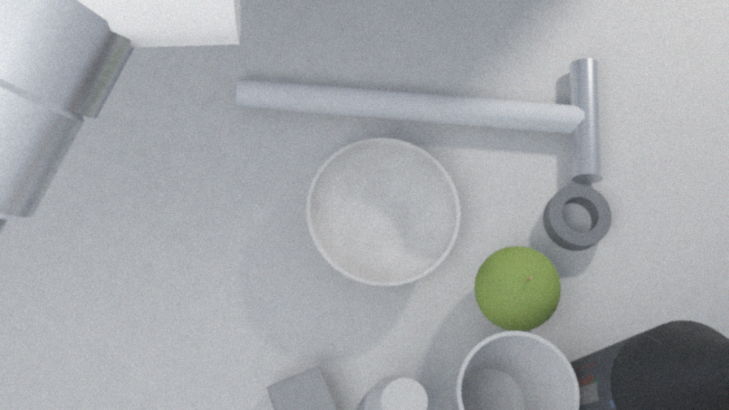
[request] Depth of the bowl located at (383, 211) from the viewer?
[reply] Estimated at 74.7 centimetres.
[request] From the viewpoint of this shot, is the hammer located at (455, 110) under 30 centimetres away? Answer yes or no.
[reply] no
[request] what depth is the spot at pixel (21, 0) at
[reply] Looks like 30.2 centimetres.
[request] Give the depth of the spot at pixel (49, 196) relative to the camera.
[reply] The depth is 73.1 centimetres.
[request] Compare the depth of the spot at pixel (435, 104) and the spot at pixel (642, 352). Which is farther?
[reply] The spot at pixel (435, 104) lies farther out.
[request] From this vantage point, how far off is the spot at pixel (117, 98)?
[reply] 76.2 centimetres.
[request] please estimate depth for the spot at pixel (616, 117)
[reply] The spot at pixel (616, 117) sits about 79.5 centimetres away.
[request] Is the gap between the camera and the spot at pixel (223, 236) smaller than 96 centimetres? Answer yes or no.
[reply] yes
